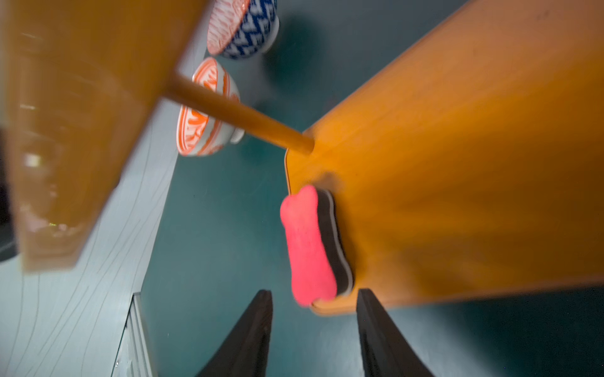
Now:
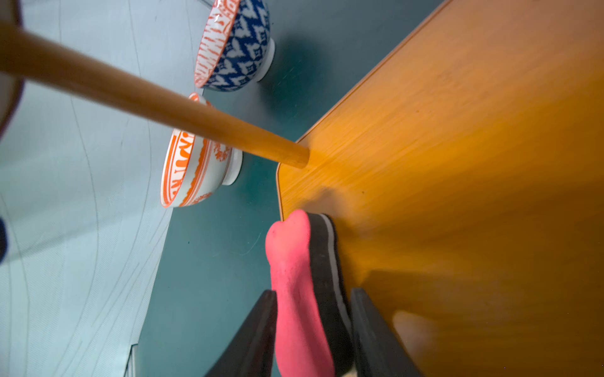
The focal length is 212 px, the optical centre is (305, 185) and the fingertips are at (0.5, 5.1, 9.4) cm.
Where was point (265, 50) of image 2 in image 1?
[272, 25]
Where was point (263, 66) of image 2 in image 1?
[269, 39]
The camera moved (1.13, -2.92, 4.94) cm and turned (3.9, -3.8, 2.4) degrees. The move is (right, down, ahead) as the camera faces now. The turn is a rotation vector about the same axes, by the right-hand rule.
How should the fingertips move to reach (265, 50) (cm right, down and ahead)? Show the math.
In image 1: (272, 25)
Lens distortion: small
Without the rotation = (272, 25) rotated by (-3.9, 3.8, -2.4) degrees = (281, 49)
Disparity in x = 281 - 265 = 16 px
Pixels from centre = 281 - 305 = -24 px
Depth = (focal length * move right - pixels from centre * move ahead) / disparity = (212 * 1.13 - (-24) * 4.94) / 16 = (239.56 - (-118.56)) / 16 = 358.12 / 16 = 22.4 cm
Right of the camera ≈ -4.2 cm
Down from the camera ≈ -13.3 cm
Offset = (right, down, depth) - fingertips = (-4.2, -13.3, 22.4) - (0.5, 5.1, 9.4) = (-4.7, -18.4, 13.0) cm
If I closed now, would that point be between the fingertips? no
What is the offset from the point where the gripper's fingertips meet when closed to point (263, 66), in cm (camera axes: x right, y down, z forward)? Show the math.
In image 1: (269, 39)
Lens distortion: small
Without the rotation = (269, 39) rotated by (-3.9, 3.8, -2.4) degrees = (279, 62)
Disparity in x = 279 - 263 = 16 px
Pixels from centre = 279 - 305 = -26 px
Depth = (focal length * move right - pixels from centre * move ahead) / disparity = (212 * 1.13 - (-26) * 4.94) / 16 = (239.56 - (-128.44)) / 16 = 368 / 16 = 23.0 cm
Right of the camera ≈ -4.6 cm
Down from the camera ≈ -12.0 cm
Offset = (right, down, depth) - fingertips = (-4.6, -12.0, 23.0) - (0.5, 5.1, 9.4) = (-5.1, -17.1, 13.6) cm
If I closed now, would that point be between the fingertips? no
